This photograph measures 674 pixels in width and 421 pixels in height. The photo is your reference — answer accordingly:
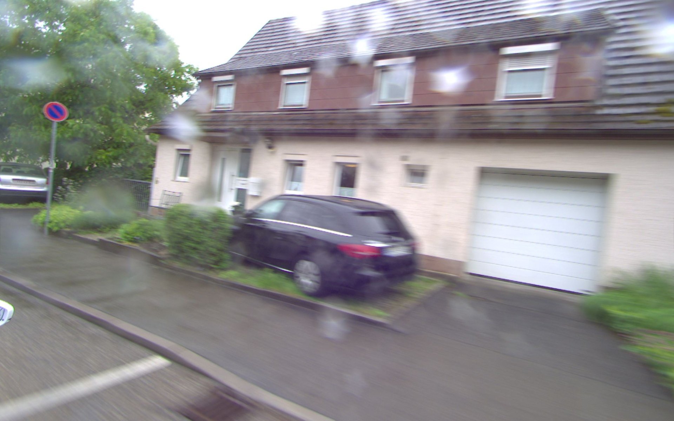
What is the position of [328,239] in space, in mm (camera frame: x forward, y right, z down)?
(4941, -147, 273)

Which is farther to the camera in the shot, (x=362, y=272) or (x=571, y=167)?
(x=571, y=167)

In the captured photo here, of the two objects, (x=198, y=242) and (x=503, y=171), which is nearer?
(x=198, y=242)

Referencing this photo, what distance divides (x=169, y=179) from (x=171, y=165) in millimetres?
483

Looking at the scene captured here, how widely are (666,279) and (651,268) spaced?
238 millimetres

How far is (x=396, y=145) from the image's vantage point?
25.8ft

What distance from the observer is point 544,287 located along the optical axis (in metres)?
6.79

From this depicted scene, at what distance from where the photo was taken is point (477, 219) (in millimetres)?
7430

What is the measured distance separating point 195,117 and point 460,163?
9.06m

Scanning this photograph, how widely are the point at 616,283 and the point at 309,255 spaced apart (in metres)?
5.19

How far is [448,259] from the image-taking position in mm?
7222

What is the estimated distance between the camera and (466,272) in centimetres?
720

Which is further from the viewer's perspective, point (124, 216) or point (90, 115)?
point (90, 115)

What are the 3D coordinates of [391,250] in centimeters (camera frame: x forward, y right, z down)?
(480, 74, 41)

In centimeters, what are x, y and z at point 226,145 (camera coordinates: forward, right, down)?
(1051, -340, -217)

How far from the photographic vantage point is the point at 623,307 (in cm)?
496

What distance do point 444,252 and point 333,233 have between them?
3314 millimetres

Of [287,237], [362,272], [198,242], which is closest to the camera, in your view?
[362,272]

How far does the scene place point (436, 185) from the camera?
740 cm

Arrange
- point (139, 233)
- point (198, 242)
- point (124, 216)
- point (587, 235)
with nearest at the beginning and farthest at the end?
point (198, 242) → point (587, 235) → point (139, 233) → point (124, 216)

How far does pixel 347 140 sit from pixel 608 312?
5947 millimetres

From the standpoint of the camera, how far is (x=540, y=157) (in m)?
6.50

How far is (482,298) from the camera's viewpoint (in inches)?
237
